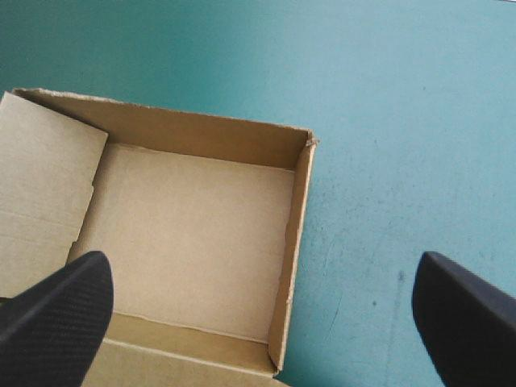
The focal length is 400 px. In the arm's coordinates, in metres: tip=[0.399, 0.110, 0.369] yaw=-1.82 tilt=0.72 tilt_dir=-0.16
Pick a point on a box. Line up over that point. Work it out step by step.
Box: pixel (190, 201)
Where the gripper would land: (277, 307)
Error right in the picture ~ -0.094 m
Error up in the picture ~ 0.109 m
Picture right, in the arm's axes = (cos(yaw), sin(yaw)) = (cos(-1.82), sin(-1.82)) = (-0.247, -0.969)
Picture up, in the arm's axes = (-sin(yaw), cos(yaw)) = (0.969, -0.247)
Move = error right * picture right + error up * picture up = -0.094 * (-0.247, -0.969) + 0.109 * (0.969, -0.247) = (0.129, 0.064) m
Target = tip + move = (0.399, 0.110) + (0.129, 0.064) = (0.528, 0.174) m
Distance to move = sqrt(0.129**2 + 0.064**2) = 0.144 m
Lined up to begin with (within 0.02 m)? 0.144 >= 0.02, so no
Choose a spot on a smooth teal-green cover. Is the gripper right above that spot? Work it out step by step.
Smooth teal-green cover: pixel (404, 85)
Where the gripper would land: (277, 307)
Error right in the picture ~ 0.144 m
Error up in the picture ~ 0.246 m
Picture right, in the arm's axes = (cos(yaw), sin(yaw)) = (cos(-1.82), sin(-1.82)) = (-0.247, -0.969)
Picture up, in the arm's axes = (-sin(yaw), cos(yaw)) = (0.969, -0.247)
Move = error right * picture right + error up * picture up = 0.144 * (-0.247, -0.969) + 0.246 * (0.969, -0.247) = (0.203, -0.200) m
Target = tip + move = (0.399, 0.110) + (0.203, -0.200) = (0.602, -0.090) m
Distance to move = sqrt(0.203**2 + (-0.200)**2) = 0.285 m
Lined up (within 0.02 m)? 0.285 >= 0.02, so no
